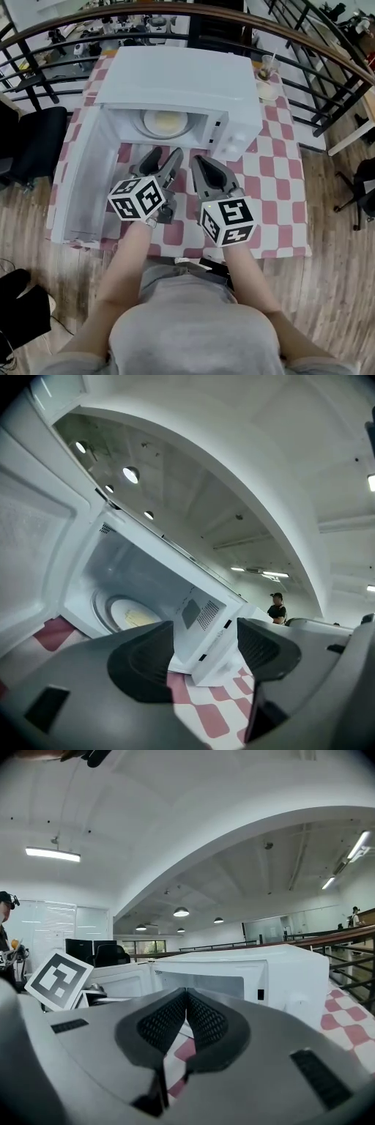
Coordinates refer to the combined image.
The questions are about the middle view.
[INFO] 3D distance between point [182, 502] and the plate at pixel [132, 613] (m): 4.76
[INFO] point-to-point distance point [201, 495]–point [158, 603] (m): 3.81
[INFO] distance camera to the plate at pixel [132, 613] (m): 0.27
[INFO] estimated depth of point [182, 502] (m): 4.26
